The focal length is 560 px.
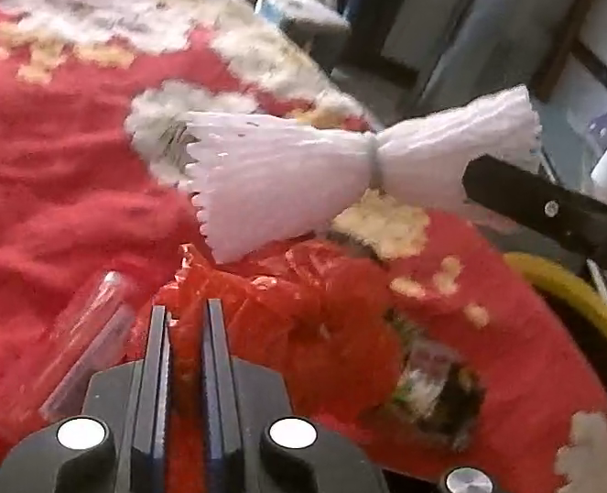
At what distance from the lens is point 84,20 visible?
1.313 feet

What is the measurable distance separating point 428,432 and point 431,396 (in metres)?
0.02

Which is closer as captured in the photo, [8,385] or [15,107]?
[8,385]

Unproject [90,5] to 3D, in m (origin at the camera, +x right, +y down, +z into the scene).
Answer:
(-0.177, -0.208, 0.428)

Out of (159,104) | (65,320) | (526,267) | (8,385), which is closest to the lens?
(8,385)

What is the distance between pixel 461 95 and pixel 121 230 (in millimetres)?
1848

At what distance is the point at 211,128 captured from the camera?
234mm

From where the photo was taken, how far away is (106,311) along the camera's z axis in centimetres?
19.3

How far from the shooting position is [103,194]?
0.28 meters

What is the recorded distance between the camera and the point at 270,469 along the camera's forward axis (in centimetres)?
8.0

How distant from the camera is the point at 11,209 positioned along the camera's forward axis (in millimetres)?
238

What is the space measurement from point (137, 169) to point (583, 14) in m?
1.99

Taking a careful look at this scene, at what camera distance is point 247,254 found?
0.739ft

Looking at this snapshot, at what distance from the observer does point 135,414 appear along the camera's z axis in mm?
87

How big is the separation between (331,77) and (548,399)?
6.174 feet

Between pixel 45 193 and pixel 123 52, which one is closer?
pixel 45 193

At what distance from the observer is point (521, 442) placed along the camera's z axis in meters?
0.26

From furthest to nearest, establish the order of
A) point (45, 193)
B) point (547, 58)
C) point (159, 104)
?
point (547, 58)
point (159, 104)
point (45, 193)

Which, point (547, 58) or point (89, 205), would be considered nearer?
point (89, 205)

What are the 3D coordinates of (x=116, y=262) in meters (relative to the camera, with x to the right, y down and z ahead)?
(-0.084, 0.008, 0.245)

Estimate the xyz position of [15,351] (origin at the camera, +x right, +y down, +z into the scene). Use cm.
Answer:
(-10.7, 4.2, 19.2)

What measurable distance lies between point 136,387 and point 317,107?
13.76 inches

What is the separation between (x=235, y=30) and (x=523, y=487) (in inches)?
17.07
